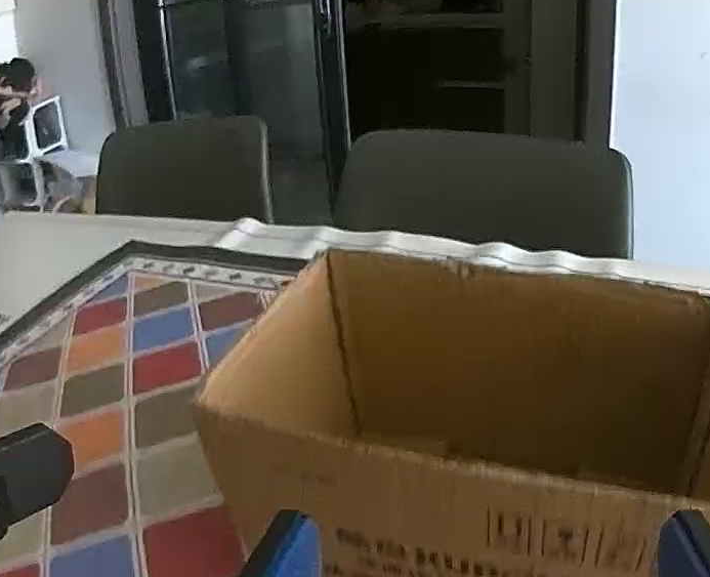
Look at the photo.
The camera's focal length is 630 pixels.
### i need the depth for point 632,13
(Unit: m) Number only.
1.147

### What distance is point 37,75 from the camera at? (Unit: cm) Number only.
205.9

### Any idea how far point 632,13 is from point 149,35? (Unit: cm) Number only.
147.3

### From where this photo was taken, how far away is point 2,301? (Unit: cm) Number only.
77.0

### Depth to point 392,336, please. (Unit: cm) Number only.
38.3

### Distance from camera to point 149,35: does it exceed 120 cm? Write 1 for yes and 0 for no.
1

